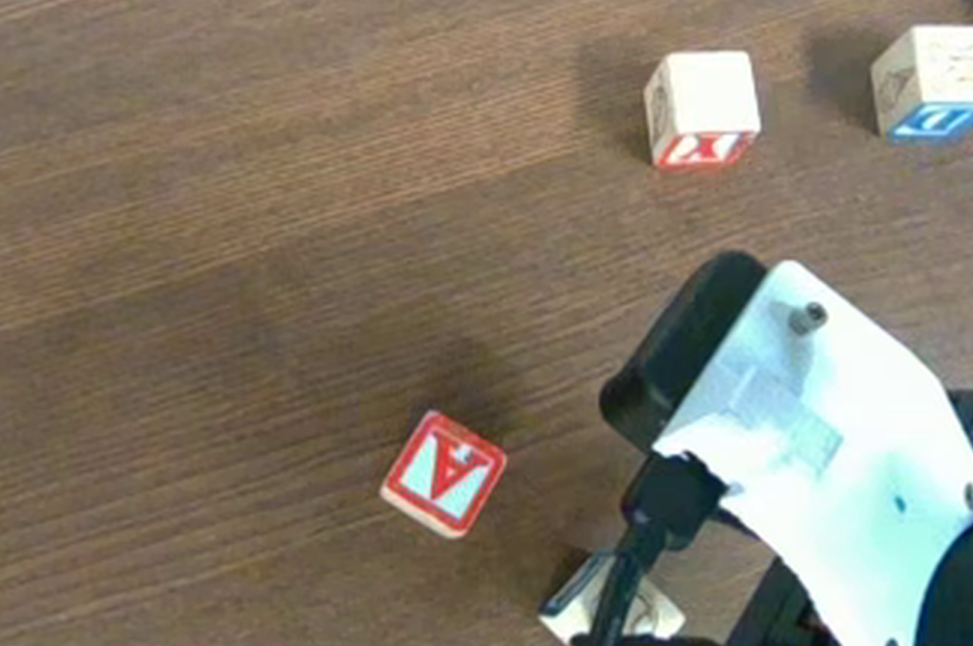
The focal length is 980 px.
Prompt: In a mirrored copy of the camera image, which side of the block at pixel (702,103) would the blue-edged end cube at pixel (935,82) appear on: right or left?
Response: left

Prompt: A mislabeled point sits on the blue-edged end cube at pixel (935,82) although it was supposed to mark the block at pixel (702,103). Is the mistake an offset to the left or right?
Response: right

